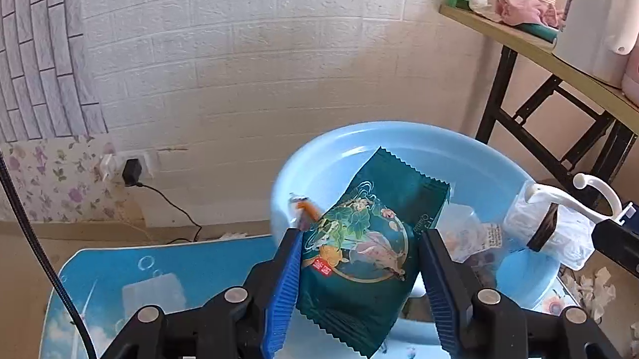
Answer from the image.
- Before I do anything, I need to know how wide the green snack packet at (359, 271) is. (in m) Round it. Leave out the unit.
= 0.04
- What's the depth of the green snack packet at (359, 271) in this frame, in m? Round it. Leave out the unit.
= 0.10
